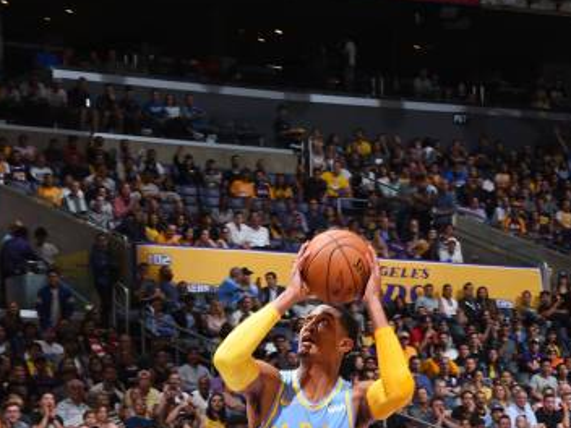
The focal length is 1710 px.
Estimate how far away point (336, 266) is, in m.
7.008
